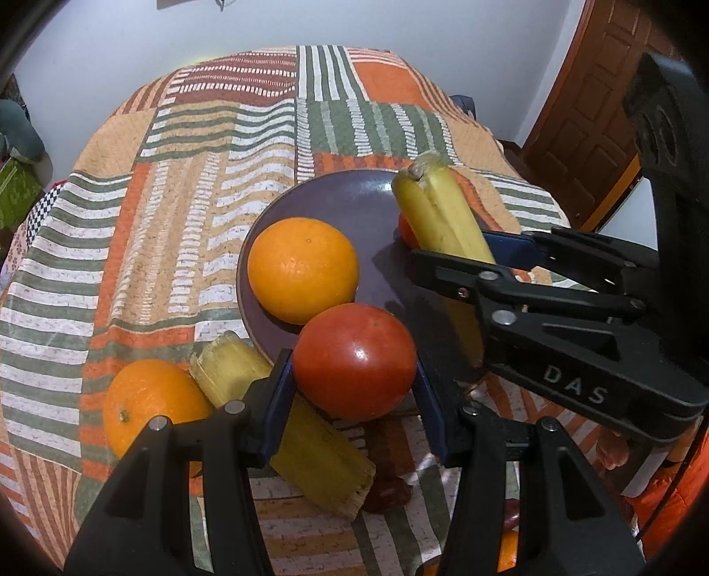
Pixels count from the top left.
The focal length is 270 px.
Going straight from the spot at pixel (248, 289) to the plate located at (355, 199) covers 4 in.
The distance from the camera to the plate located at (355, 199) comes out to 8 in.
The orange located at (303, 271) sits 5 in from the camera.
The distance between the lens and the patchwork bedspread located at (198, 177) is 8 in.
Depth comparison of the spot at pixel (573, 156) and the shiny red tomato located at (355, 361): the farther is the spot at pixel (573, 156).
Looking through the camera, the spot at pixel (426, 311) is about 7 in away.
